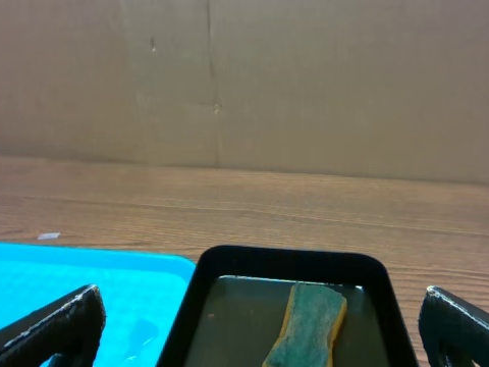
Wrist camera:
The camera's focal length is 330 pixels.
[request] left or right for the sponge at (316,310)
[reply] Right
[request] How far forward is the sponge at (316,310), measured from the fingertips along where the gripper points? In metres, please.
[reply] About 0.147 metres
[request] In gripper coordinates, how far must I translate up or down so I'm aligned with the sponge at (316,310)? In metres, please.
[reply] Down by 0.154 metres
